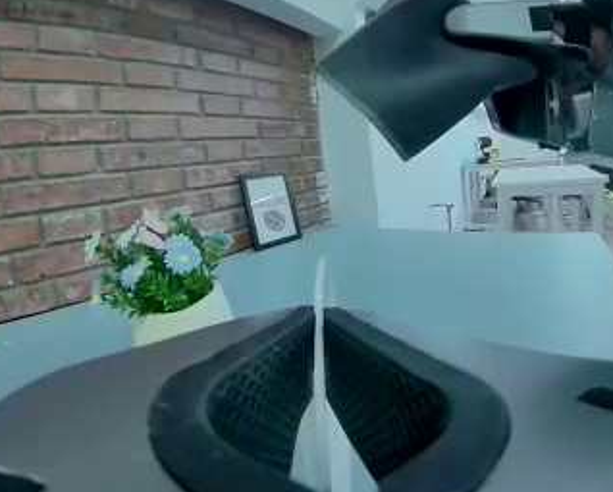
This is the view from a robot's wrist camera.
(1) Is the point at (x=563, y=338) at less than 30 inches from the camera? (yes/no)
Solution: yes
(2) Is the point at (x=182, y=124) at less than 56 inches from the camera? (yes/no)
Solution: yes
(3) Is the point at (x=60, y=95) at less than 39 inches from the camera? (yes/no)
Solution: yes
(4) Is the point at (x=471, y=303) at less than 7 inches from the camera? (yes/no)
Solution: no
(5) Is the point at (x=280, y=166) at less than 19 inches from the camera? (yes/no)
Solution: no
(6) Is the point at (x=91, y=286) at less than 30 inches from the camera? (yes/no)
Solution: yes
